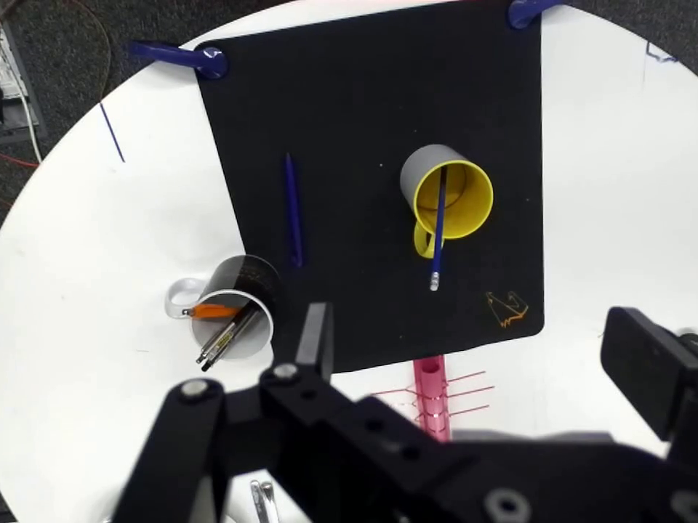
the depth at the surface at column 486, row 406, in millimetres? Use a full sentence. The surface at column 486, row 406 is at a depth of 722 millimetres.
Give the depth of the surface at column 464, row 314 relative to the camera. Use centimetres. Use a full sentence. The camera is separated from the surface at column 464, row 314 by 66.0 centimetres.
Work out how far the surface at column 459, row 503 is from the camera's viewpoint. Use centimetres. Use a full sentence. From where the picture was taken, the surface at column 459, row 503 is about 6.9 centimetres away.
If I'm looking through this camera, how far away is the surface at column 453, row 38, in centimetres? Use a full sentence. Along the camera's viewing axis, the surface at column 453, row 38 is 52.7 centimetres out.
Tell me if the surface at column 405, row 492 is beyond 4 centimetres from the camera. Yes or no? yes
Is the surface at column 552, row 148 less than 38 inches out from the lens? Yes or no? yes
